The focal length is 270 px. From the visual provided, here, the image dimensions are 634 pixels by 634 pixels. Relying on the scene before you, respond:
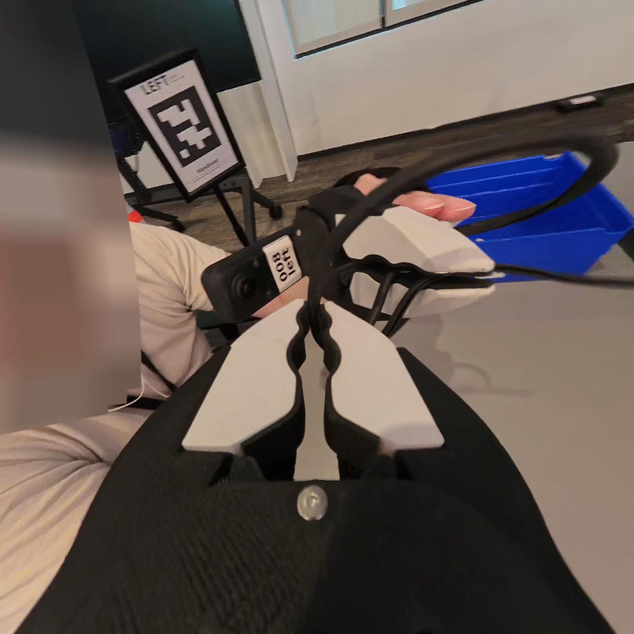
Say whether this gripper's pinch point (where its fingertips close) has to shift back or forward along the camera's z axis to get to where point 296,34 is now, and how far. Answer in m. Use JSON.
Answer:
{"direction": "forward", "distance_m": 1.939}

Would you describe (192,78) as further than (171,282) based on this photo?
Yes

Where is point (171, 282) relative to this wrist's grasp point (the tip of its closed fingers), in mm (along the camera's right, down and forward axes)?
(-210, -44, 240)

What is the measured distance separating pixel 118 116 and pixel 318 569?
189.4cm

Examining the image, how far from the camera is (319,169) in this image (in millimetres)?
2553

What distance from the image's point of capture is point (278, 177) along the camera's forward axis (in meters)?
2.668

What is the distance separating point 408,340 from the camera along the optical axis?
0.421m

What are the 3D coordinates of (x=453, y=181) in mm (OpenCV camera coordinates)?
(261, -259, 508)

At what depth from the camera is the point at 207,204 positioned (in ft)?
8.702

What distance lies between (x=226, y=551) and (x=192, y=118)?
99.0 cm

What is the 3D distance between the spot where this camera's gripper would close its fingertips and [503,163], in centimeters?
52.0

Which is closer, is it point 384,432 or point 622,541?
point 384,432

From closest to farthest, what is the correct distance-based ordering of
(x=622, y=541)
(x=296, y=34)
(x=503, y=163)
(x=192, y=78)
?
(x=622, y=541)
(x=503, y=163)
(x=192, y=78)
(x=296, y=34)

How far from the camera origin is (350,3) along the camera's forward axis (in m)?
1.930

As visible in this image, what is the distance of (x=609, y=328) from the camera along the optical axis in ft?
1.180

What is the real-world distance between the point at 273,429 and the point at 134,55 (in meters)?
1.698

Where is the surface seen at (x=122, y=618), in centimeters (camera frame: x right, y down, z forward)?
(-2.8, 4.3, 3.8)

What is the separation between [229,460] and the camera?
6.2 cm

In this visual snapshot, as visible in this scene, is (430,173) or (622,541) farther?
(622,541)

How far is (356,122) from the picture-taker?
8.045 feet

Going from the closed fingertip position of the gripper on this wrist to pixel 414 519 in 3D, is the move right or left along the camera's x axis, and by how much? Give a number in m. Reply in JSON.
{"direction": "right", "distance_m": 0.019}

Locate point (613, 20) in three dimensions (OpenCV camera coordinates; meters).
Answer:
(2.049, -2.044, 1.837)

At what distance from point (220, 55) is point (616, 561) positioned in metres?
1.669

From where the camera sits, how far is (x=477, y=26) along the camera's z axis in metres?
1.925

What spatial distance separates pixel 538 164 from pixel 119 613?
26.47 inches

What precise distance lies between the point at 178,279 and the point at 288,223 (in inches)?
71.84

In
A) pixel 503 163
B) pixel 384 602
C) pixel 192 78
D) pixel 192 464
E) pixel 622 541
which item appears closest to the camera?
pixel 384 602
